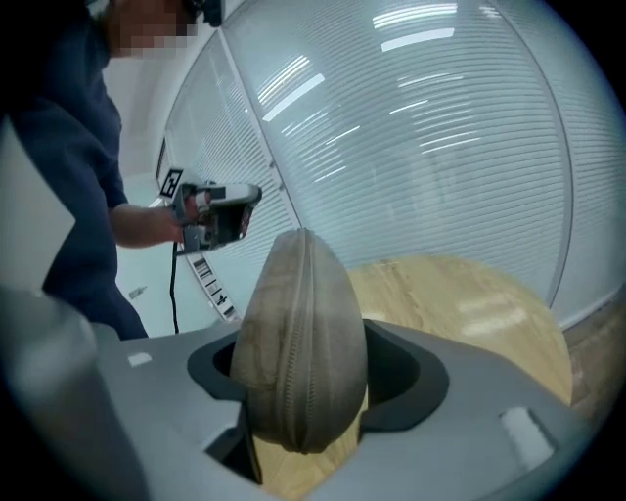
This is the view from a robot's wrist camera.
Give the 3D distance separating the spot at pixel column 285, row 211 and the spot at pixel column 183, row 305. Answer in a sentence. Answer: The straight-line distance between the spot at pixel column 285, row 211 and the spot at pixel column 183, row 305 is 86.7 inches.
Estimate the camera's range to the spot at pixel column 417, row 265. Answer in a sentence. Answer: The spot at pixel column 417, row 265 has a depth from the camera of 17.1 inches.
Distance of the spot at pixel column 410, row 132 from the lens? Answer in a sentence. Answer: The distance from the camera to the spot at pixel column 410, row 132 comes out to 12.5 inches.
